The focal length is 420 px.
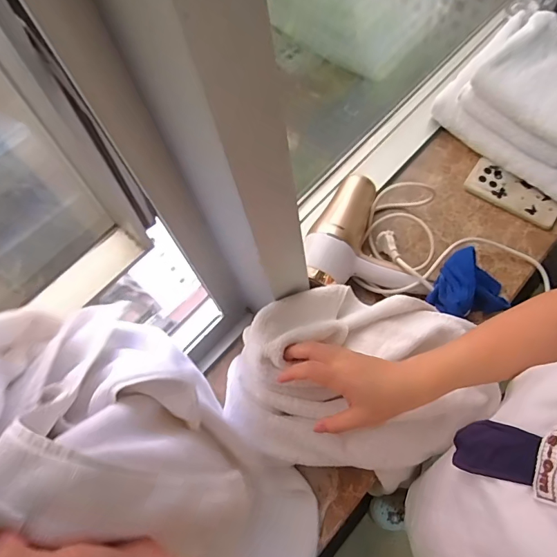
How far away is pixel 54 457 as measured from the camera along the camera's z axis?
282 millimetres

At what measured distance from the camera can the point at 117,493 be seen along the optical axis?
0.29 meters

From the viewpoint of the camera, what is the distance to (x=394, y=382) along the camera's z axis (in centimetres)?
41.8

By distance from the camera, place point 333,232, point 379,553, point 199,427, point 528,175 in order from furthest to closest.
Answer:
point 379,553
point 528,175
point 333,232
point 199,427

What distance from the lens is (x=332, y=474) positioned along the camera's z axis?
53.3 centimetres

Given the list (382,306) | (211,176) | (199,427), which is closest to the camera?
(211,176)

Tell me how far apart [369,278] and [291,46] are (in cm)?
51.9

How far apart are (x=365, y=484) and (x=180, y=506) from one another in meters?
0.30

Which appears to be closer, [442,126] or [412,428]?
[412,428]

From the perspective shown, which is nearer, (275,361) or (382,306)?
(275,361)

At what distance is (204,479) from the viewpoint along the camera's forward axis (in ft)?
1.13

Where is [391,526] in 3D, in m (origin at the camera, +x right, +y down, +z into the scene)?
(0.353, 0.779, 1.160)

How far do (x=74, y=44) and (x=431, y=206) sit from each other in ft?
1.84

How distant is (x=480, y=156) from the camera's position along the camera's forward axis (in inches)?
29.41

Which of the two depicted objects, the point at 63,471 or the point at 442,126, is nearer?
the point at 63,471

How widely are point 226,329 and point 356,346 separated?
7.99 inches

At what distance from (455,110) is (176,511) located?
743 millimetres

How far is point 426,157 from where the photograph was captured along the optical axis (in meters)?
0.77

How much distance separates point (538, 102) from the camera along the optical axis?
64.6 cm

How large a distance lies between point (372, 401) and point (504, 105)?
21.35 inches

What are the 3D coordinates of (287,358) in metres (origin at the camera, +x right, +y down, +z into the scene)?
(0.012, 0.092, 0.468)

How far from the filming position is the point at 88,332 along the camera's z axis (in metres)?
0.48

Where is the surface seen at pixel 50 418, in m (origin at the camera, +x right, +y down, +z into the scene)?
(-0.193, 0.125, 0.383)
